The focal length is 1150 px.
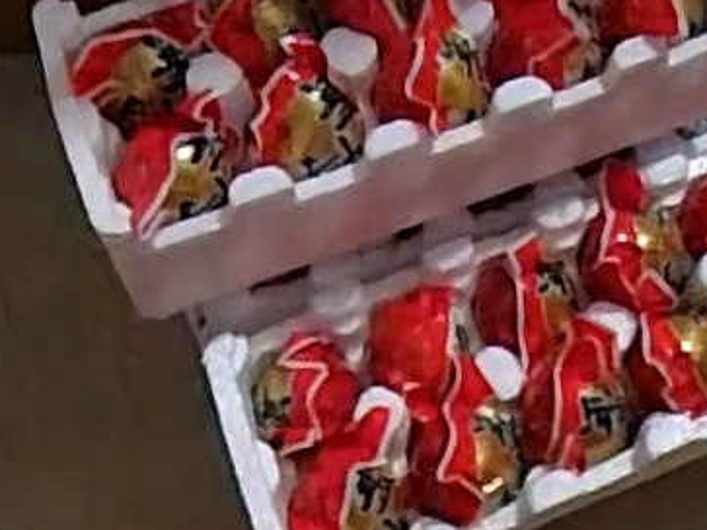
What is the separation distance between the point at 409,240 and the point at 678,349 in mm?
134

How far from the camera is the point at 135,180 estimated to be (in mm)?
454

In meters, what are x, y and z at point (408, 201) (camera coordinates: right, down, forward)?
(0.023, -0.026, 0.479)

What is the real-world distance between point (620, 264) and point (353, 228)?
0.398 ft

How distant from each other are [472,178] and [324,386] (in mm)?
111

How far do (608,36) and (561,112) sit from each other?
0.044 metres

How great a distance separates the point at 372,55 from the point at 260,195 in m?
0.086

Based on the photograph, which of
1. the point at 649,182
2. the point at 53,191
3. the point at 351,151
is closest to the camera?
the point at 351,151

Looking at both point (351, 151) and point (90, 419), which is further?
point (90, 419)

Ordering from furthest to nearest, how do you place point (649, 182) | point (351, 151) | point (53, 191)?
point (53, 191), point (649, 182), point (351, 151)

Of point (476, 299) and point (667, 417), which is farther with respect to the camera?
point (476, 299)

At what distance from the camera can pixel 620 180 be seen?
1.748 feet

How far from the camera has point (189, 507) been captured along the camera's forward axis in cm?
74.4

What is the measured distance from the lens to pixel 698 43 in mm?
475

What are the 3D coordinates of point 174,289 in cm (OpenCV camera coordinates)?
(-7.0, 0.9, 46.5)

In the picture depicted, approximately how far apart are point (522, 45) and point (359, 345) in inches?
6.25

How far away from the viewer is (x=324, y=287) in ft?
1.738

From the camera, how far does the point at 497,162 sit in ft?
1.580

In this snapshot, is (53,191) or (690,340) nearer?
(690,340)

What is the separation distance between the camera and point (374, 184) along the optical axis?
0.456m

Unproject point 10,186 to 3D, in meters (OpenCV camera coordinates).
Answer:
(-0.214, -0.050, 0.742)

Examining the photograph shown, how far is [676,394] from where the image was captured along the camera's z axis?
48.2 cm

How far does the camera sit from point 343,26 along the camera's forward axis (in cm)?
48.9
